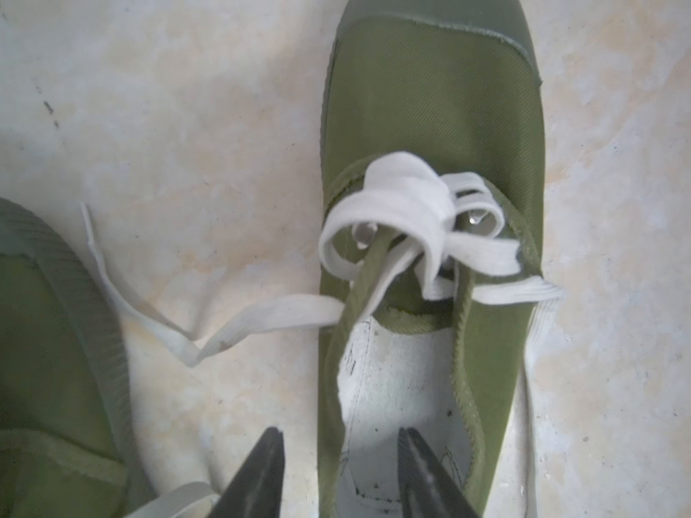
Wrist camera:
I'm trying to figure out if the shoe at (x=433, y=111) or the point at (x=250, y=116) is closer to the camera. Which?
The shoe at (x=433, y=111)

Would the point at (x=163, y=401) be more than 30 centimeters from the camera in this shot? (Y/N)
N

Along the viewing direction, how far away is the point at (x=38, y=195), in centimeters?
14 centimeters

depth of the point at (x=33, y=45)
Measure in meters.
0.14 meters

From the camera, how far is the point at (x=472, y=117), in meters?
0.11 meters

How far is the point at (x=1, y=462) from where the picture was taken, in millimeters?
101 millimeters

